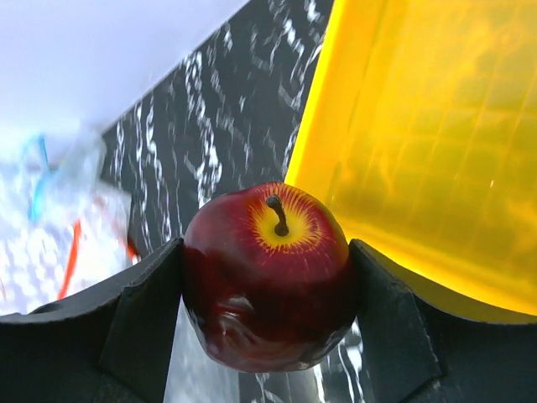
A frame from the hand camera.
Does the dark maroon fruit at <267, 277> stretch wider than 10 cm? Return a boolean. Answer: false
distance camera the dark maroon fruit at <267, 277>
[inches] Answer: 4.2
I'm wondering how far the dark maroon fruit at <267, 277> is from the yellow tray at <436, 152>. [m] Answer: 0.230
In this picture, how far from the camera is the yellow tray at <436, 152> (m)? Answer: 0.276
